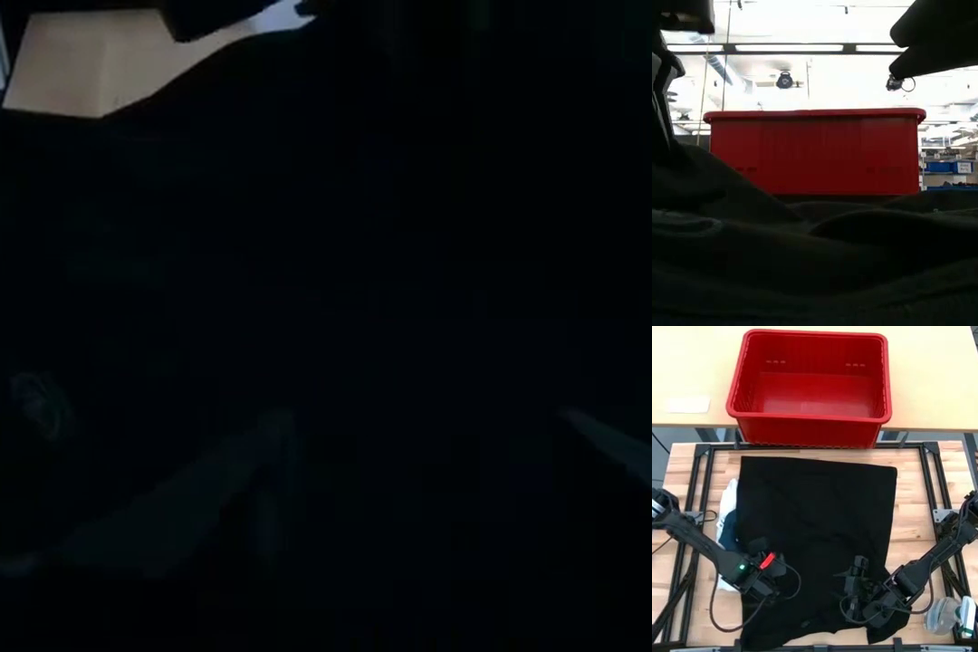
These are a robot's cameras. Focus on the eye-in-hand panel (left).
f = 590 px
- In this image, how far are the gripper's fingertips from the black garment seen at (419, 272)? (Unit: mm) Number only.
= 160
